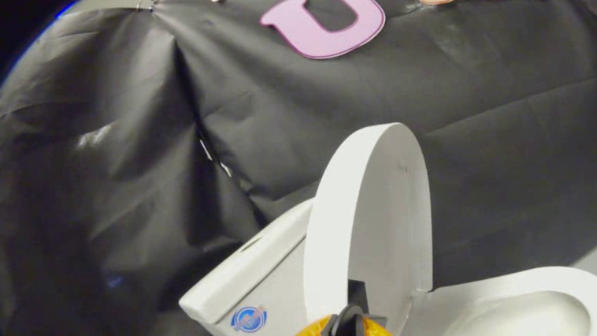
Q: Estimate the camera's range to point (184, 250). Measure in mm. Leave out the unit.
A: 445
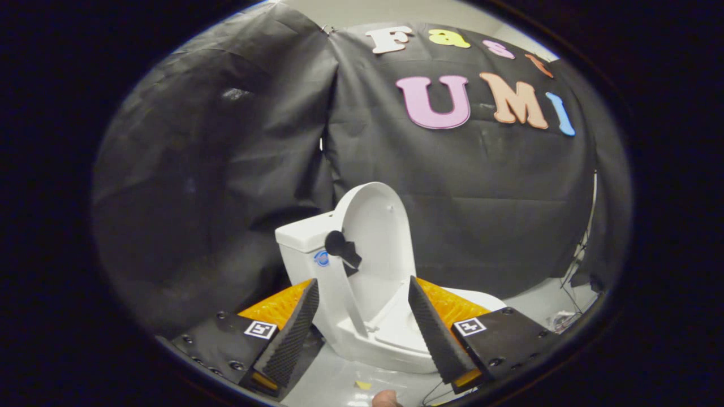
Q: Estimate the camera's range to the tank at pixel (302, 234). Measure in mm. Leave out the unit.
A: 333
